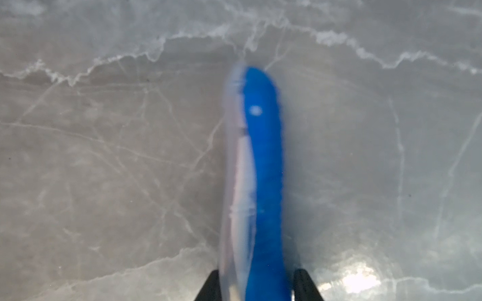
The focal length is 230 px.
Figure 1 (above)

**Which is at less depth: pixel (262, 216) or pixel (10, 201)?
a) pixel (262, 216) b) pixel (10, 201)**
a)

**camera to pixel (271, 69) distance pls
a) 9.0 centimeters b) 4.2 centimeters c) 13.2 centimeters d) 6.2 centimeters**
a)

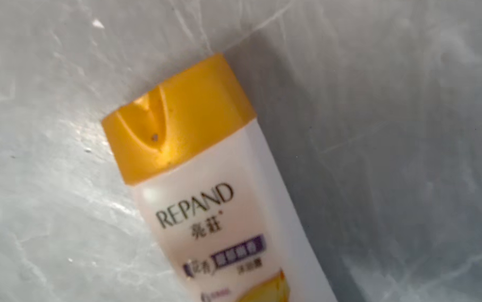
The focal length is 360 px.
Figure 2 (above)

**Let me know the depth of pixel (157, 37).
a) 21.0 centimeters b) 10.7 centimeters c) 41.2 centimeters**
b)

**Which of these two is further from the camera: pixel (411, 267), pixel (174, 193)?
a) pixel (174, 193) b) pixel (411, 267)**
b)

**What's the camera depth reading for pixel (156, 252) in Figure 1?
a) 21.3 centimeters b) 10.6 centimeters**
b)

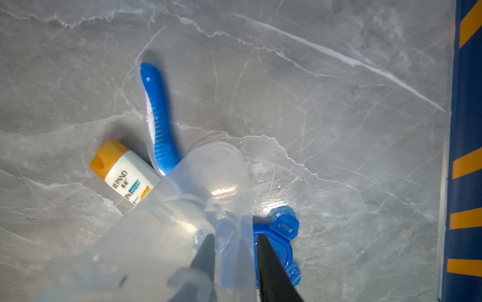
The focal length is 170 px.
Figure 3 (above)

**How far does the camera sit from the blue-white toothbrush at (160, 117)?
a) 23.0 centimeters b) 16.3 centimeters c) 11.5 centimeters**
b)

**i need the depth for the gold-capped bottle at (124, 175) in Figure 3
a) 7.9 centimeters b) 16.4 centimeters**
b)

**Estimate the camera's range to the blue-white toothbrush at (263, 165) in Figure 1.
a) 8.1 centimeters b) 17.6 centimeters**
a)

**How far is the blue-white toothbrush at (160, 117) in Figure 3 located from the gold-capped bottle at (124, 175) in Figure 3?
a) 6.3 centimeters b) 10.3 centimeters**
a)

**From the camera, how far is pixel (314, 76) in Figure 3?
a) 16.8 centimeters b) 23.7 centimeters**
a)

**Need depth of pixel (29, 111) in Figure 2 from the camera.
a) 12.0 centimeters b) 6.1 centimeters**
a)

